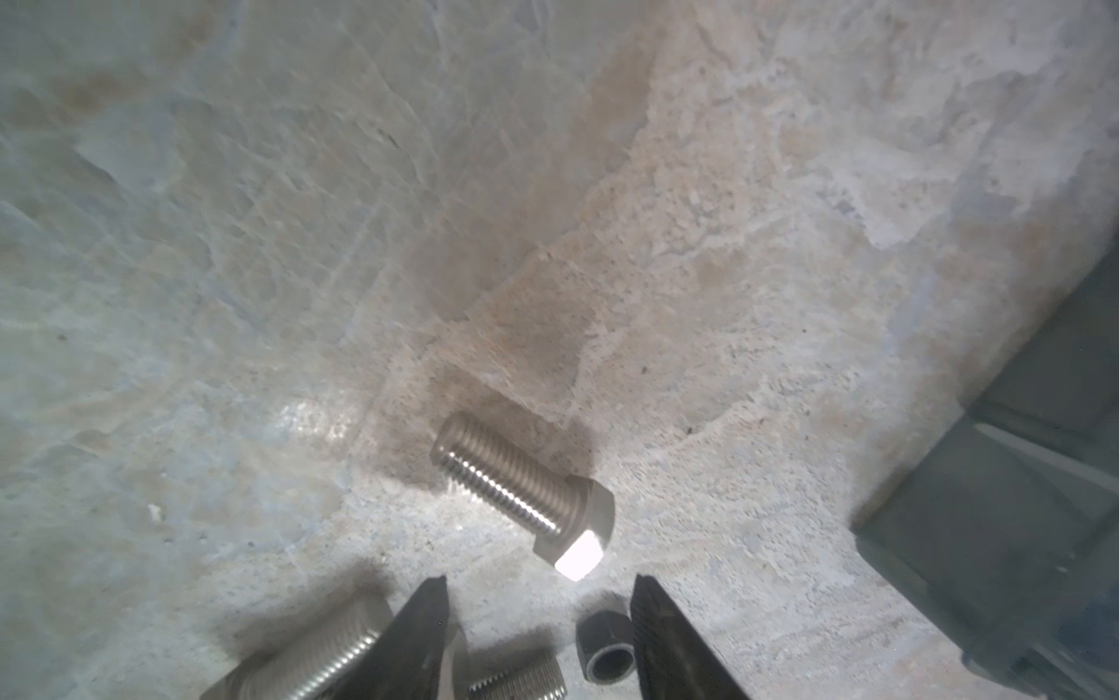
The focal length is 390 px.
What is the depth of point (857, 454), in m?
0.141
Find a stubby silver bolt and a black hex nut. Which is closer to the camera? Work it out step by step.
Stubby silver bolt: at (565, 508), depth ≈ 10.2 cm
Black hex nut: at (604, 633), depth ≈ 13.8 cm
Depths: 10.2 < 13.8
Closer: stubby silver bolt
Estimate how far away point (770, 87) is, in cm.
9.2
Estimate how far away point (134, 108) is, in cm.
7.3
